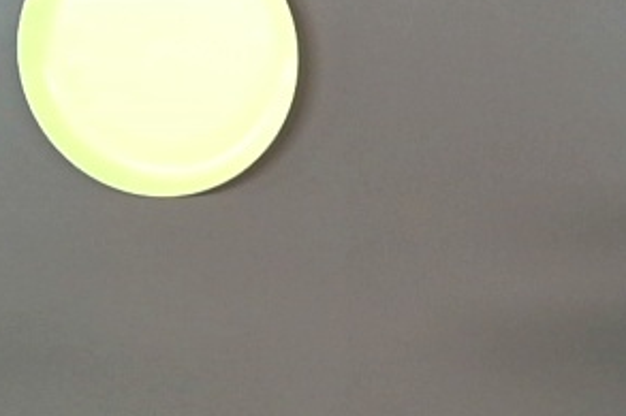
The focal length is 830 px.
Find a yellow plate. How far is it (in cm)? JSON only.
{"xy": [159, 43], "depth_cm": 53.9}
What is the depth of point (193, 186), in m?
0.550
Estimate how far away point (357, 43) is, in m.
0.540
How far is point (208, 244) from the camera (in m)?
0.569
